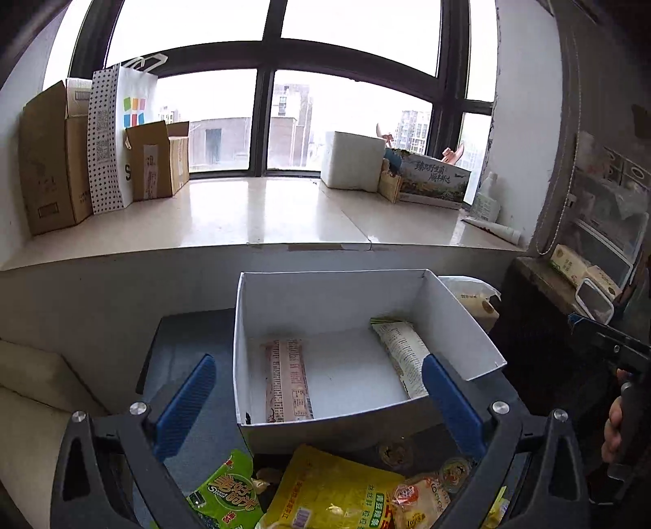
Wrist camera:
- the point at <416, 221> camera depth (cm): 56
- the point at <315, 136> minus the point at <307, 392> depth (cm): 51
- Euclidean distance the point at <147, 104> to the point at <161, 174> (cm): 31
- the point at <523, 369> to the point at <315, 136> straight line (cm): 138
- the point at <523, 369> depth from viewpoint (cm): 86
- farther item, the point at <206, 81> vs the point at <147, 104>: point at <206, 81>
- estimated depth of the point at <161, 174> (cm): 51
